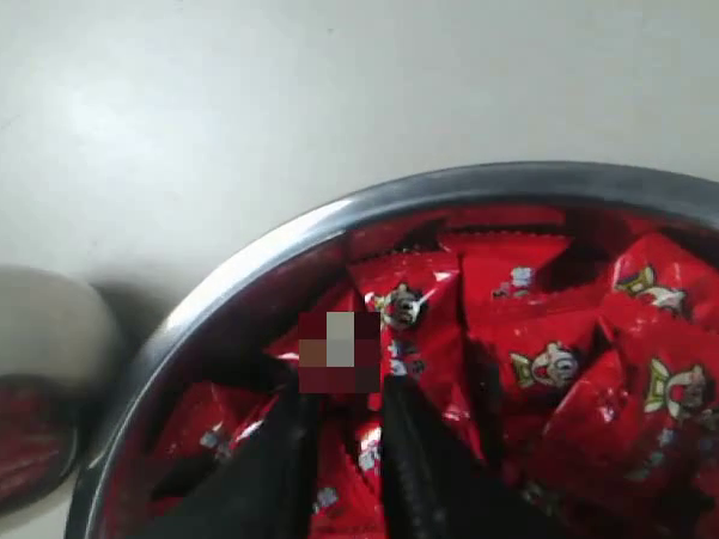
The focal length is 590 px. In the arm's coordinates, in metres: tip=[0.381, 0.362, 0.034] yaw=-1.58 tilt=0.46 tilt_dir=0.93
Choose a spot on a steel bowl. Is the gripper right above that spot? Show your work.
Steel bowl: at (255, 293)
Going straight down, the gripper lands at: (411, 363)
Gap right in the picture ≈ -0.030 m
Gap up in the picture ≈ 0.022 m
Picture right, in the arm's axes = (cos(yaw), sin(yaw)) = (cos(-1.58), sin(-1.58)) = (-0.009, -1.000)
Picture up, in the arm's axes = (-sin(yaw), cos(yaw)) = (1.000, -0.009)
Move = gap right · picture right + gap up · picture up = -0.030 · (-0.009, -1.000) + 0.022 · (1.000, -0.009) = (0.022, 0.030) m
Goal = tip + move = (0.381, 0.362) + (0.022, 0.030) = (0.403, 0.392) m
Length of the move = √(0.022² + 0.030²) = 0.037 m
Lined up (within 0.02 m)? 0.037 ≥ 0.02, so no
